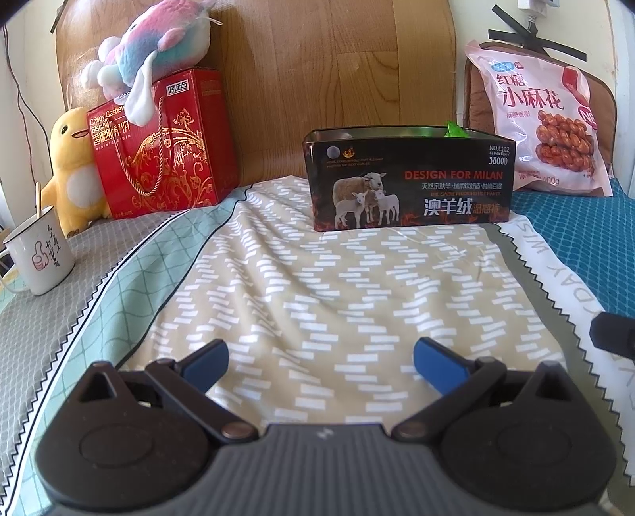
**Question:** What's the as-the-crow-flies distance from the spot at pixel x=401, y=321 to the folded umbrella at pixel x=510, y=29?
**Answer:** I can't find the folded umbrella in this picture.

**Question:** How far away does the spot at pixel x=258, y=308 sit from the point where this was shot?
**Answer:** Approx. 19 cm.

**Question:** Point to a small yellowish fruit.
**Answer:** This image doesn't seem to have a small yellowish fruit in it.

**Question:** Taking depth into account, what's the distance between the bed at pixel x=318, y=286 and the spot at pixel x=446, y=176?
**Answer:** Approx. 15 cm.

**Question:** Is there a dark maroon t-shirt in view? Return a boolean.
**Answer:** False

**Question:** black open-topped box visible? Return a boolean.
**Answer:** True

